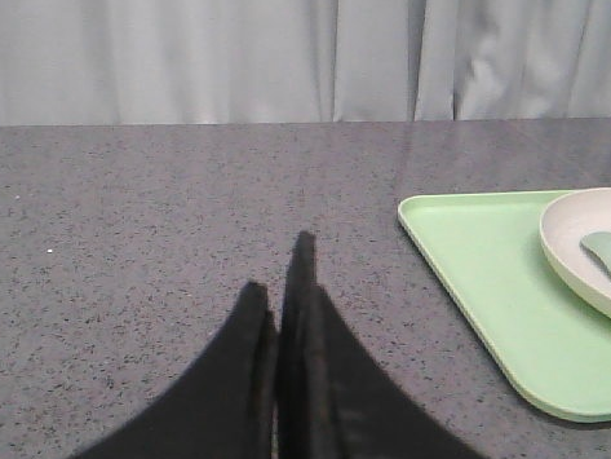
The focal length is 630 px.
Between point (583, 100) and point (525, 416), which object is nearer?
point (525, 416)

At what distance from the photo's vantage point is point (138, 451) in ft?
0.207

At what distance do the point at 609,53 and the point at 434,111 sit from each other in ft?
0.810

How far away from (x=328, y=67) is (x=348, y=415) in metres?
0.739

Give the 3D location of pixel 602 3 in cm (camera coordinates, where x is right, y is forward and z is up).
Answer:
(37.6, 80.0, 28.7)

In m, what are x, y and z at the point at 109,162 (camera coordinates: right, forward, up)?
(-0.205, 0.655, 0.070)

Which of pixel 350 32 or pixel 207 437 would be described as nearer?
pixel 207 437

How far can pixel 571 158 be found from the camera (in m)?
0.731

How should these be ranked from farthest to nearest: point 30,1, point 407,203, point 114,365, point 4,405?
point 30,1 → point 407,203 → point 114,365 → point 4,405

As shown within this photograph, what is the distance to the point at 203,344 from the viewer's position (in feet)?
1.351

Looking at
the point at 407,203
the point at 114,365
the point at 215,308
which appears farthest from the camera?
the point at 407,203

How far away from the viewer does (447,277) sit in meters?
0.470

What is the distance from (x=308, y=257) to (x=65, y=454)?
26.5 centimetres

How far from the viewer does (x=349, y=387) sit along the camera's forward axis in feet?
0.264

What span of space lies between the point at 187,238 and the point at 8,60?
0.344 metres

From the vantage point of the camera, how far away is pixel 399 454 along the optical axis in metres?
0.066

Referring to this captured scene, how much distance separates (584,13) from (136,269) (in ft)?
2.143

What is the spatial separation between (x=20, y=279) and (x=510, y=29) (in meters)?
0.638

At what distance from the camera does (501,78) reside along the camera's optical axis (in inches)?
32.28

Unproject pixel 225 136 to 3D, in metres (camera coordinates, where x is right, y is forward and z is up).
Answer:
(-0.095, 0.739, 0.110)

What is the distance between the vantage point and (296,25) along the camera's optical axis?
74.2 cm

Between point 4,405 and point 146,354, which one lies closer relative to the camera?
point 4,405

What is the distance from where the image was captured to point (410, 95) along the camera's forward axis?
32.23 inches
